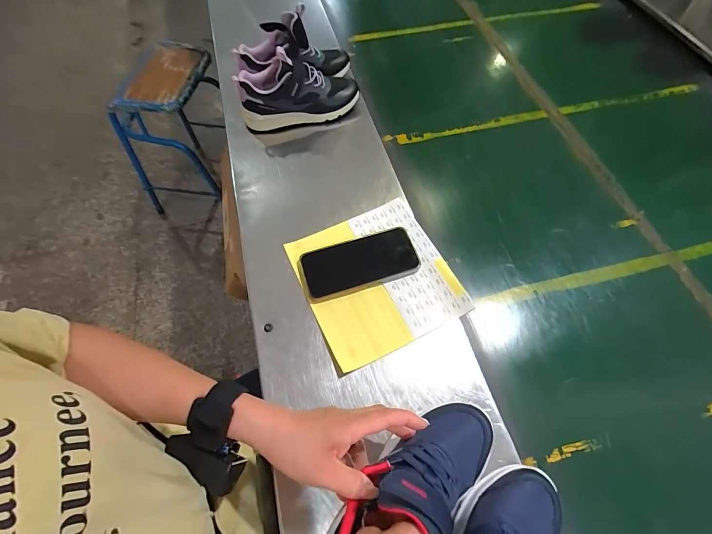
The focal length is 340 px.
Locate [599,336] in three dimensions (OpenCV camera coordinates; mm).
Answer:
(396, 113, 552)

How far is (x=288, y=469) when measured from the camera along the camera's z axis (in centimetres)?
27.8

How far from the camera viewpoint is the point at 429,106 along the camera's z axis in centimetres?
112.7

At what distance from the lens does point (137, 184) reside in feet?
4.49

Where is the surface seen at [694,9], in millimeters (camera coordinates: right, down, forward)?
(927, -704, 932)

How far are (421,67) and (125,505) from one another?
108.4 centimetres

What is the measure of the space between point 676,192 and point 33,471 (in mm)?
1555

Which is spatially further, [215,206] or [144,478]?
[215,206]

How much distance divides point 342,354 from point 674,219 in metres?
1.33

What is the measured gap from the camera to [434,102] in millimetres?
1110

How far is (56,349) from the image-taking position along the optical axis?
0.27 meters

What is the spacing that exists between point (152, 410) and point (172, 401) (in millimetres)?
20

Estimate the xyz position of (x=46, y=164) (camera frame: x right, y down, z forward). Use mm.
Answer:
(-1327, -438, 1460)

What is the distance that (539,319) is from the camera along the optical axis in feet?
1.60

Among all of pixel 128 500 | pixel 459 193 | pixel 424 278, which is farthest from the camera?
pixel 459 193

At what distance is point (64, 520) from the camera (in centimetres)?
17.0

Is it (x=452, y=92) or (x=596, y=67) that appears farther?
(x=452, y=92)

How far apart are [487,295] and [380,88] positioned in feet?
2.61

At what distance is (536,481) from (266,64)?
0.69m

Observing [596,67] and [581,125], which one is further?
[581,125]

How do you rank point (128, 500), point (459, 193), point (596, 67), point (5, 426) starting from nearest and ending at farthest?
point (5, 426) < point (128, 500) < point (459, 193) < point (596, 67)

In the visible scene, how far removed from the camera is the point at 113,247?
1.25 m

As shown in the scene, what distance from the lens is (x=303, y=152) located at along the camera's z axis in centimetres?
60.8
